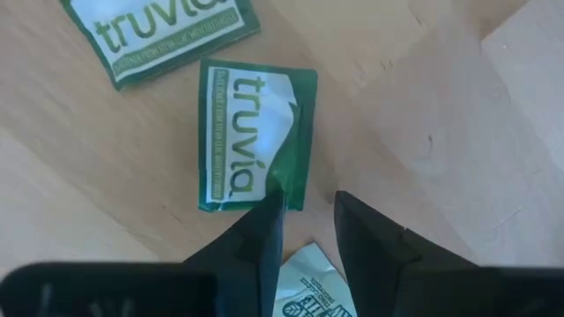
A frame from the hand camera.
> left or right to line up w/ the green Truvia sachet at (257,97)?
left
